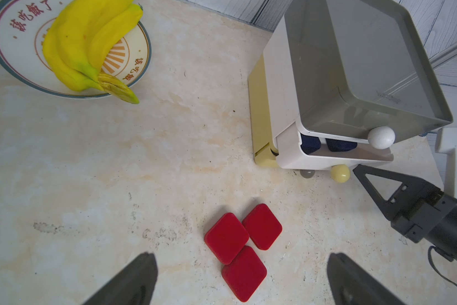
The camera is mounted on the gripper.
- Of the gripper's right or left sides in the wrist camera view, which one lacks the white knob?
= left
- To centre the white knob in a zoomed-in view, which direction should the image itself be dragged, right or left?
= left
